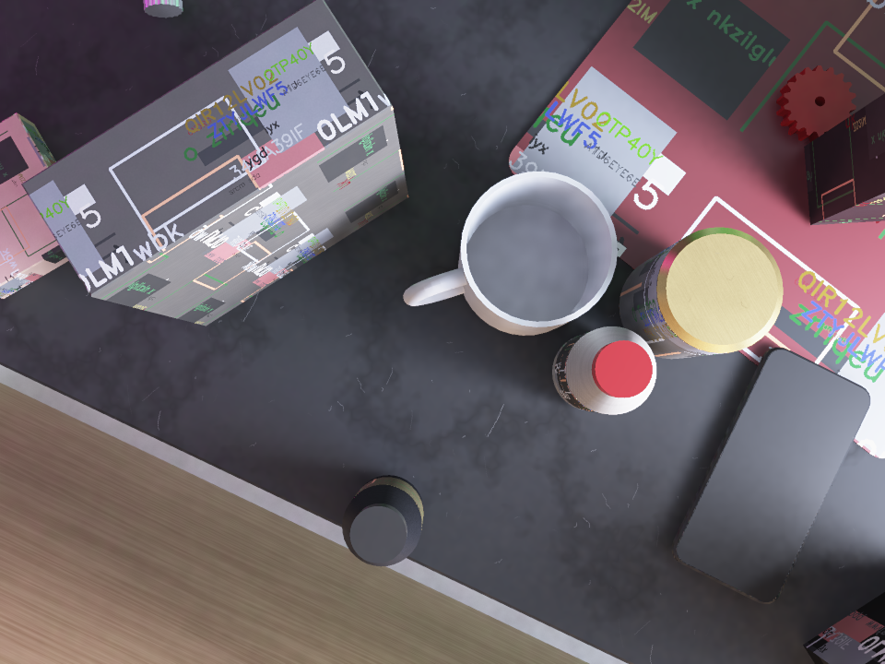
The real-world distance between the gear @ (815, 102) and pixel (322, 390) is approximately 14.4in.
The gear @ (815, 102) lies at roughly 25.8in from the camera.
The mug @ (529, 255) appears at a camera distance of 25.6in.
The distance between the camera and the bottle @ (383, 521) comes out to 21.3in.
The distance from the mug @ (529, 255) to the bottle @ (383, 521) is 8.0in.
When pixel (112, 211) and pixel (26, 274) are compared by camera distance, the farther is pixel (26, 274).
